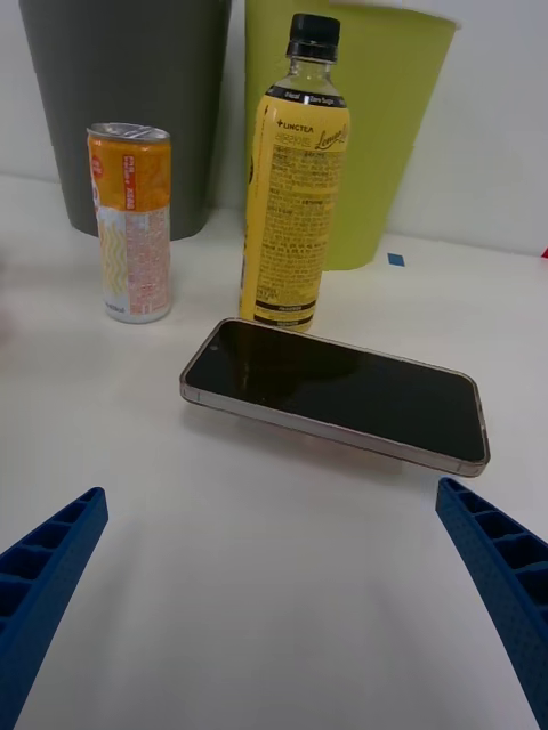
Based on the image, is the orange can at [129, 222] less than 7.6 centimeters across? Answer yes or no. yes
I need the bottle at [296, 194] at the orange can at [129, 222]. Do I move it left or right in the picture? left
